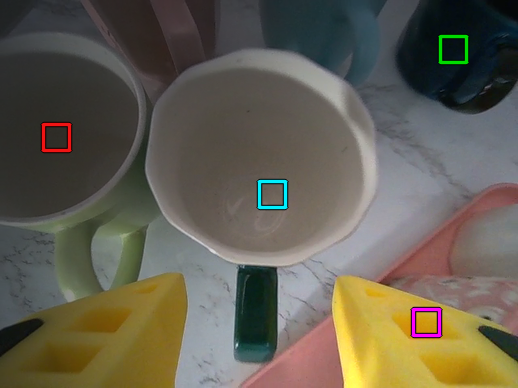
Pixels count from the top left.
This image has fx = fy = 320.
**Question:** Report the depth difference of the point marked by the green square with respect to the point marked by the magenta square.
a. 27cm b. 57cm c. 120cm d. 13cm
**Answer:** d

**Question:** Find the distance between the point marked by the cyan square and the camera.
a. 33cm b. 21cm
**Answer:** b

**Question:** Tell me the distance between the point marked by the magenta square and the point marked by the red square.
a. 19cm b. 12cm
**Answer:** a

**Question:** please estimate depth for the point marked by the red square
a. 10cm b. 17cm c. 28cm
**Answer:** b

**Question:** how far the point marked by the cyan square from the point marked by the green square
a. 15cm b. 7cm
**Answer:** a

